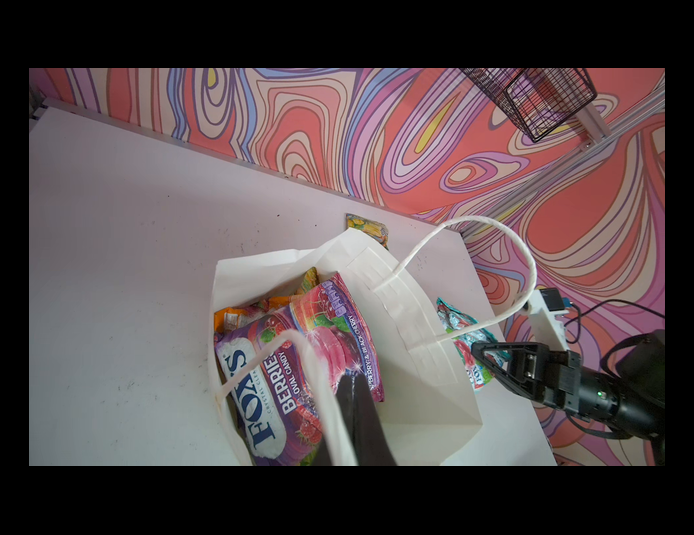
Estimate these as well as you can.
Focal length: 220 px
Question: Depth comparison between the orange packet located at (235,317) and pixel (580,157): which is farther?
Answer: pixel (580,157)

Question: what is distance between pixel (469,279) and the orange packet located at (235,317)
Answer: 0.781 metres

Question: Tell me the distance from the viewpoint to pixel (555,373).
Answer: 0.272 metres

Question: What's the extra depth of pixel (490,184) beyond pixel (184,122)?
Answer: 0.299 metres

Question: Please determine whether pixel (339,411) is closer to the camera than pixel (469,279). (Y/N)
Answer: Y

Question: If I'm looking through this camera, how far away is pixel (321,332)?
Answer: 0.221 metres

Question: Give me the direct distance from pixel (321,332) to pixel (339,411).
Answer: 0.153 metres

